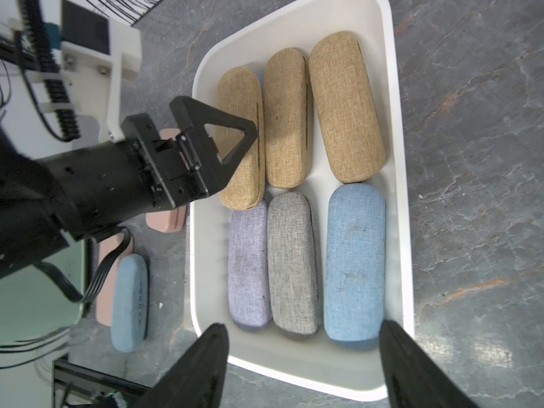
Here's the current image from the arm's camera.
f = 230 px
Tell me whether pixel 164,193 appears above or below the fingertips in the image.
Above.
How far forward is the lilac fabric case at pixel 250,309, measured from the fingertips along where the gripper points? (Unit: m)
About 0.131 metres.
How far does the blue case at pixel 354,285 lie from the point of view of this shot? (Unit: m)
About 0.227 metres.
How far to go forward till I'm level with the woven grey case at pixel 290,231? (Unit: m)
About 0.155 metres.
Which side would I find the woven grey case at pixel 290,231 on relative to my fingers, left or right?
Left.
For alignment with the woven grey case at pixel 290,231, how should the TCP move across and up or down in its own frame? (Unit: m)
Left: 0.017 metres, then down: 0.054 metres.
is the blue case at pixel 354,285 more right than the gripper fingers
Yes.
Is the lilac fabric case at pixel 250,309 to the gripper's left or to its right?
Left.
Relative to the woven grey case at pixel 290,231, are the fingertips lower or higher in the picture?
Lower.
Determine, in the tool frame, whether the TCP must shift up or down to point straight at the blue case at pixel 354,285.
Down.
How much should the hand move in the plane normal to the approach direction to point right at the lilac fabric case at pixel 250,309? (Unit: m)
Left: 0.067 metres, then down: 0.143 metres.
